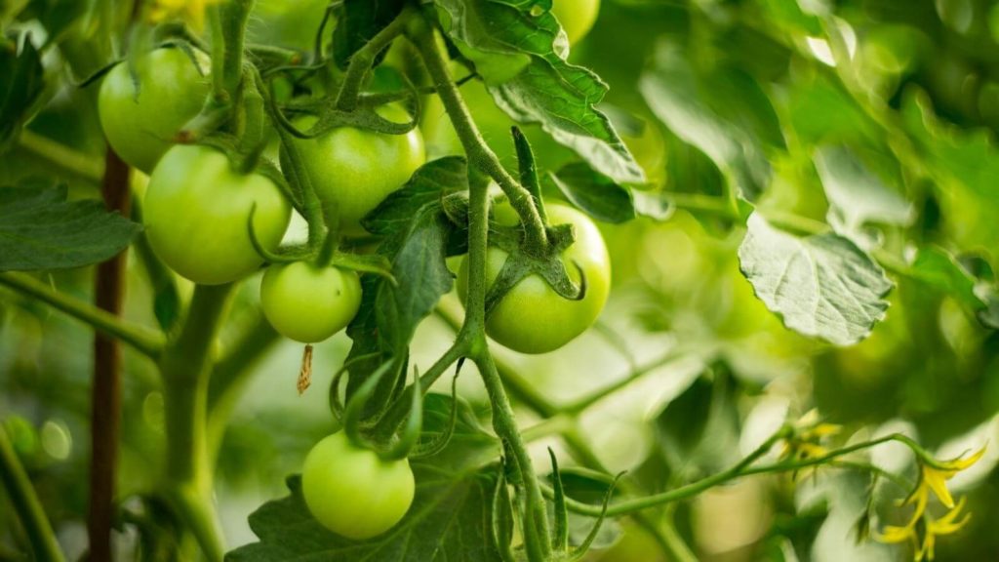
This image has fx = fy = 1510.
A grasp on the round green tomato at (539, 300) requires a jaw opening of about 5 centimeters.
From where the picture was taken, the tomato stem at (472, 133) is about 51 centimeters away.
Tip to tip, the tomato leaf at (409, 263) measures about 8 centimeters.
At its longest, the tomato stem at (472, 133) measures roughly 9 centimeters.
